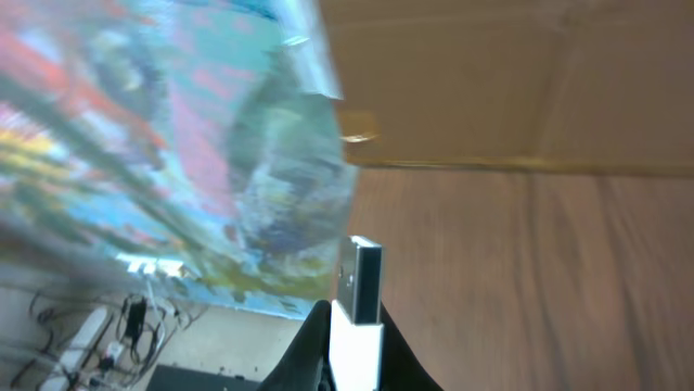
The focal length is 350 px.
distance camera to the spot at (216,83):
39.0 centimetres
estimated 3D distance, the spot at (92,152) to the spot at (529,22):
62.7 centimetres
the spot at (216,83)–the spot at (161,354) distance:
119.5 centimetres
